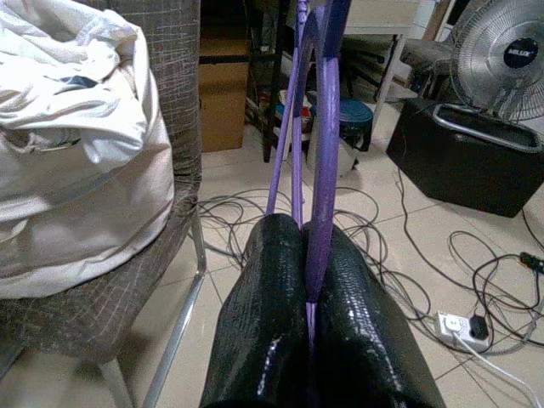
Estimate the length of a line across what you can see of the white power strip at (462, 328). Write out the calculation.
Real span ≈ 8.6 cm
Edges: (458, 346), (465, 318)
Apparent span = √((465 − 458)² + (346 − 318)²) = 29 px
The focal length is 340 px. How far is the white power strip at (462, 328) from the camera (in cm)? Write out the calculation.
Depth = focal length × real span / apparent span = 340 × 8.6 / 29 = 100.8 cm
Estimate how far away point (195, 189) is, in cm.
82.1
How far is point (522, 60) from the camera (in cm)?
118.4
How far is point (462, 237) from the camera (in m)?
1.360
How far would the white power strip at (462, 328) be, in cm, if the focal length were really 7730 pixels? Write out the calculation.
Depth = focal length × real span / apparent span = 7730 × 8.6 / 29 = 2292.3 cm
